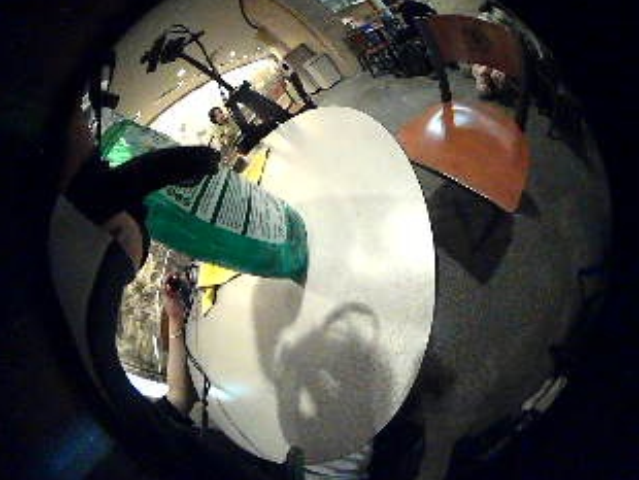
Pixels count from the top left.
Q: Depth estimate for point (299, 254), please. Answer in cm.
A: I'd estimate 12.1 centimetres.
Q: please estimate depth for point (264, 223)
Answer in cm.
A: I'd estimate 9.5 centimetres.
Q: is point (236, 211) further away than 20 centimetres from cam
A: No.
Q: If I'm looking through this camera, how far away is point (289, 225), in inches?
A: Looks like 4.6 inches.
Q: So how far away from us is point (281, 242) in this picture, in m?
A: Its depth is about 0.103 metres.
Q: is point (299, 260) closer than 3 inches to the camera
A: No.
